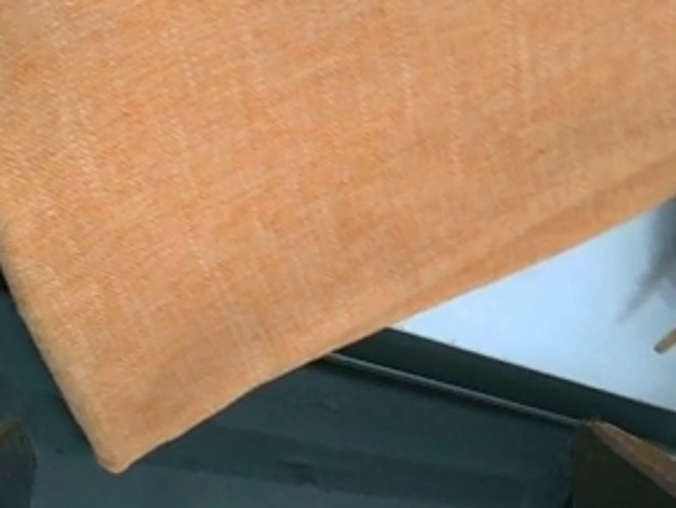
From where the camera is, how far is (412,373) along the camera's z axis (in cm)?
45.2

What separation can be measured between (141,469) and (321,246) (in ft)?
0.399

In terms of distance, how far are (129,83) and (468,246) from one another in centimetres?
17.1

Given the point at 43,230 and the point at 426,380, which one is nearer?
the point at 43,230

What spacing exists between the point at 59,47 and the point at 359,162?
0.413 feet

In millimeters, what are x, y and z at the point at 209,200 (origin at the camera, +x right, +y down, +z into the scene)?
(-46, -18, 325)

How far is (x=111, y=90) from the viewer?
0.285 meters

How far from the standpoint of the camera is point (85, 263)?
0.302 m

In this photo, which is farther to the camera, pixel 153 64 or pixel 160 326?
pixel 160 326

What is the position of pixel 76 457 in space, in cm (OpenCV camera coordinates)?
(-10.4, 8.1, 35.6)

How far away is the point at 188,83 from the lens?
0.300 meters

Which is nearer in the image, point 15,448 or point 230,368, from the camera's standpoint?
point 15,448

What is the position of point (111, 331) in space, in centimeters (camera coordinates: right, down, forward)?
(-8.0, 2.7, 31.8)

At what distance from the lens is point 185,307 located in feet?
1.106

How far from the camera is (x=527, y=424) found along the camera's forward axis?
52.1cm

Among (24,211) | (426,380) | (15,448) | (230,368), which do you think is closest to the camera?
(15,448)

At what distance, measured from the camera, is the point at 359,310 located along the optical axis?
38.1 cm

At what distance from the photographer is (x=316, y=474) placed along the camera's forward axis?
1.456 ft

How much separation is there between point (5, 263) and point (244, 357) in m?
0.106

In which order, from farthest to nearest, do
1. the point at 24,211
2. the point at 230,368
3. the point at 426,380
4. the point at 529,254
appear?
1. the point at 426,380
2. the point at 529,254
3. the point at 230,368
4. the point at 24,211

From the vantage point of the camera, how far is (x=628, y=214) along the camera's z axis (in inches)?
17.60

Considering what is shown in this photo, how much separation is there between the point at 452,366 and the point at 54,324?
0.226m

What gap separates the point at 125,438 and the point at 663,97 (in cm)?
27.8
